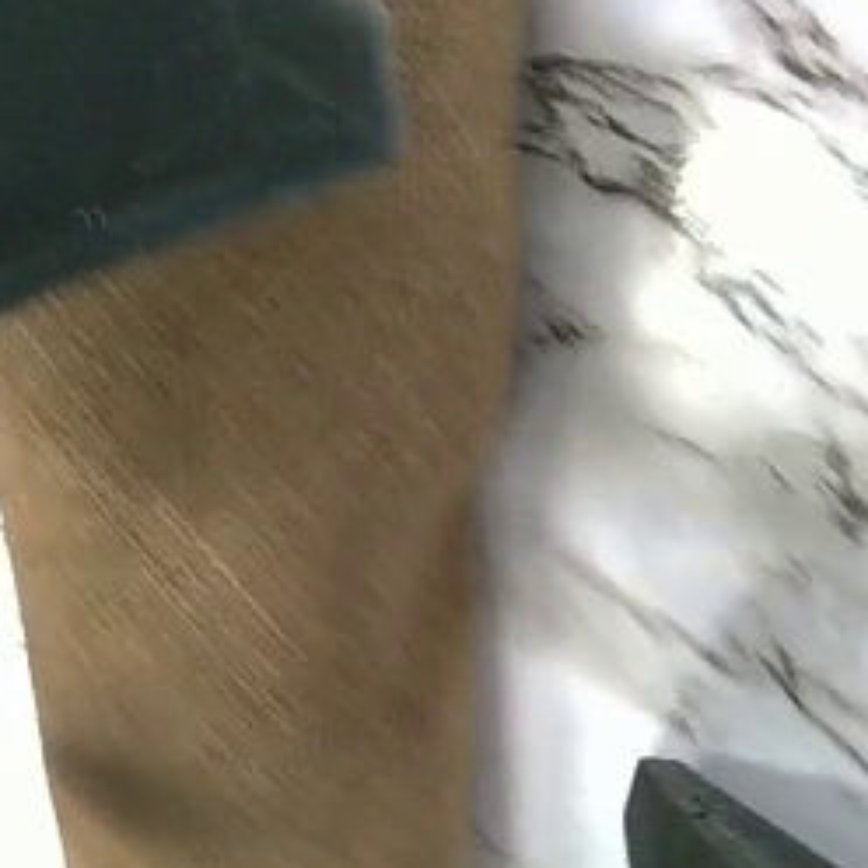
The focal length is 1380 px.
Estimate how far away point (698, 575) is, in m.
0.14
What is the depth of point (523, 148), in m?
0.14
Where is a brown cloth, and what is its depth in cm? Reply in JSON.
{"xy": [246, 428], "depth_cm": 12.8}
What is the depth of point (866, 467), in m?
0.13
